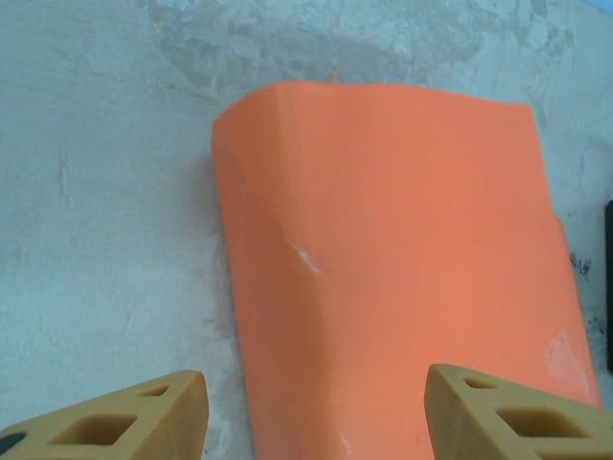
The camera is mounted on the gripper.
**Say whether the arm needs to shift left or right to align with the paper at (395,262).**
right

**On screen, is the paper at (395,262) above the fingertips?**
yes

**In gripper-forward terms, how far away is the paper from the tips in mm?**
57

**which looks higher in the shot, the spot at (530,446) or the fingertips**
the fingertips

